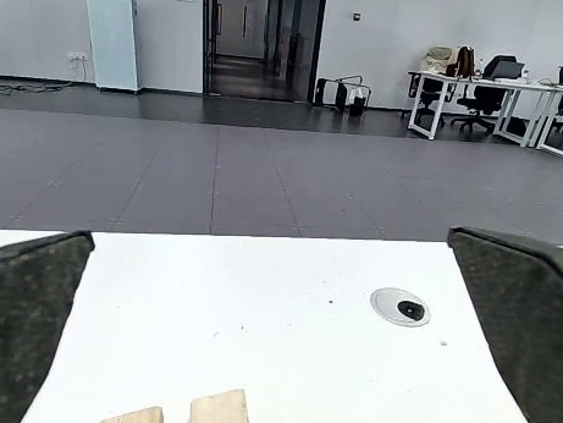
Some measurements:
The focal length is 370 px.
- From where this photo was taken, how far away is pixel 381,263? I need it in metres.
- That's 0.467 m.
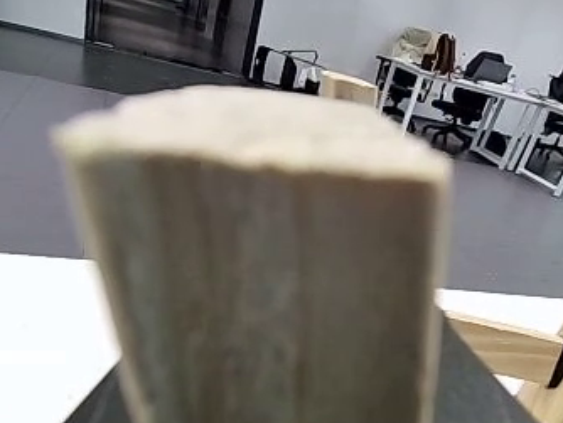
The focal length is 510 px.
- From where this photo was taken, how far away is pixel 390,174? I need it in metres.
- That's 0.043 m.
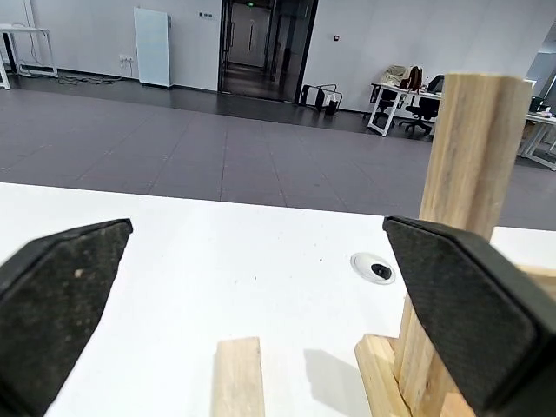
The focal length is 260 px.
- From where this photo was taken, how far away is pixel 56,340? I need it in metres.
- That's 0.064 m.
